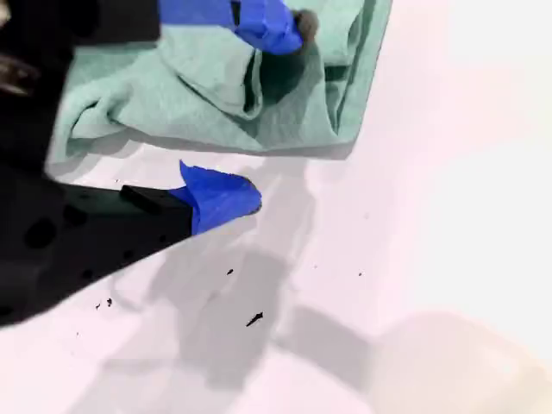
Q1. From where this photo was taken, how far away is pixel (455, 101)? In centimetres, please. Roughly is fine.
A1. 13 cm

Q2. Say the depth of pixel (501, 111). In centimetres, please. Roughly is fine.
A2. 12 cm

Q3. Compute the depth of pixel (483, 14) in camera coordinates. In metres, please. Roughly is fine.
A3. 0.13 m

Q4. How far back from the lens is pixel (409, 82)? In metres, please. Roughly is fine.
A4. 0.14 m

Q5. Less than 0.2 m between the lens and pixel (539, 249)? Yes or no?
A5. yes

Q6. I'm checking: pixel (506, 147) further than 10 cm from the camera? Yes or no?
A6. yes

